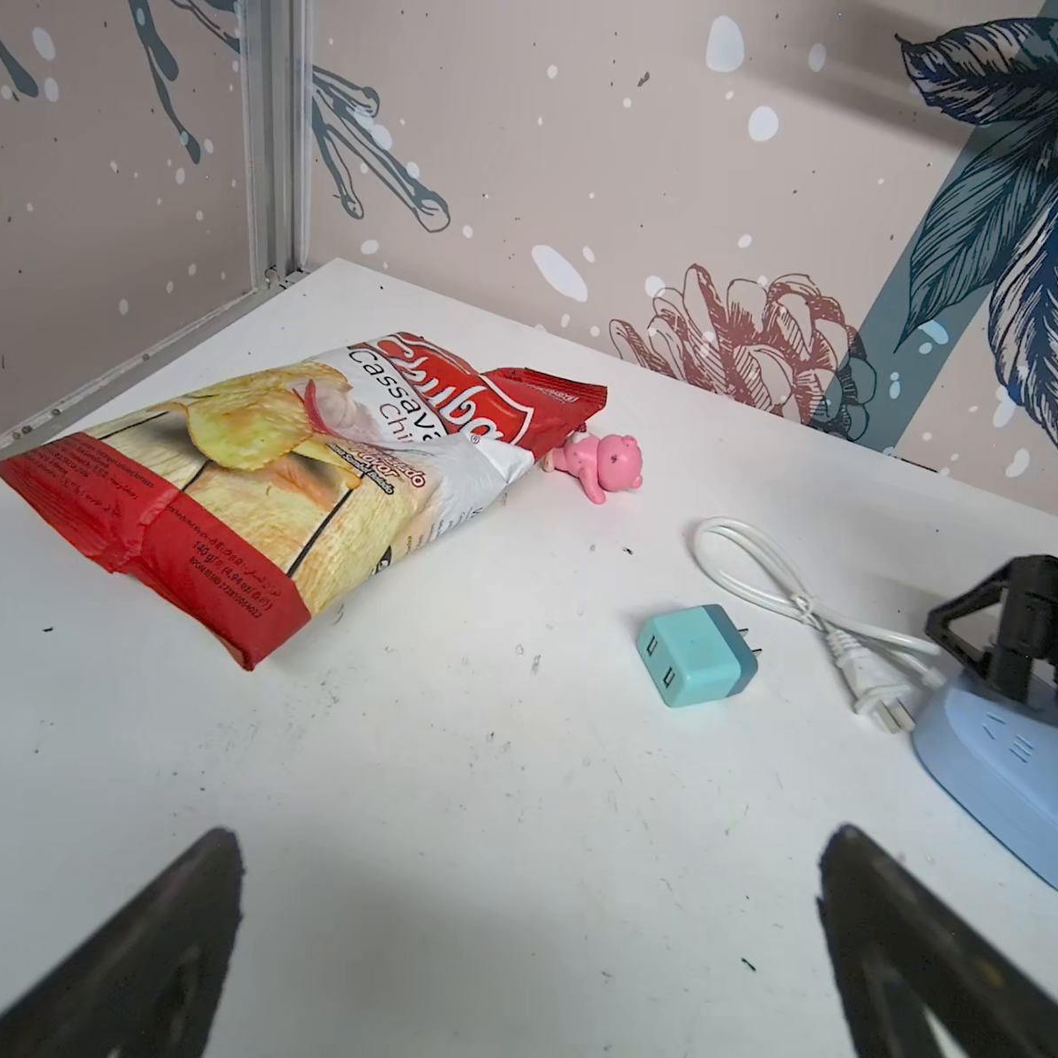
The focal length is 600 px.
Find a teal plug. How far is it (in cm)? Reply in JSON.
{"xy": [696, 654], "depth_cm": 29.1}
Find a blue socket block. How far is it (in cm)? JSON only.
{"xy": [1039, 795], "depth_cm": 27.0}
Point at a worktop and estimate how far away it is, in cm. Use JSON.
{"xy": [418, 870], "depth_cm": 21.7}
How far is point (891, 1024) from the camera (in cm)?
7.9
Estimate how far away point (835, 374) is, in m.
0.573
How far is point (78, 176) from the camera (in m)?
0.379
